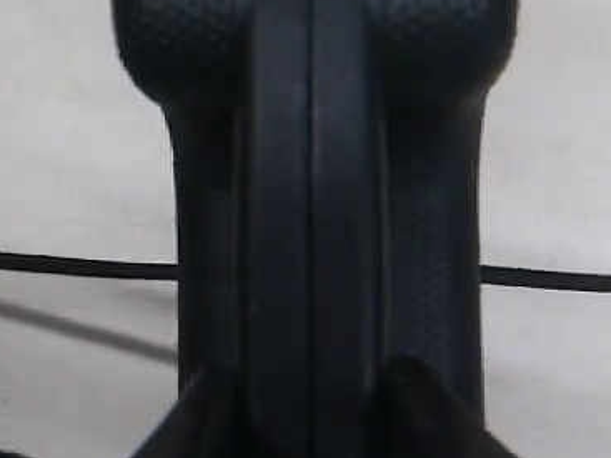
How far does the camera sit from the case @ (313,117)? Approximately 108 mm
Camera-to-pixel (155,5) range? Approximately 110 mm
Judge whether pixel (298,45) lies more than 150 mm away from the camera. Yes or no? No
Distance from camera to pixel (323,217): does it exceed 60 mm? Yes or no? Yes
distance from camera to pixel (328,413)? Approximately 105 mm
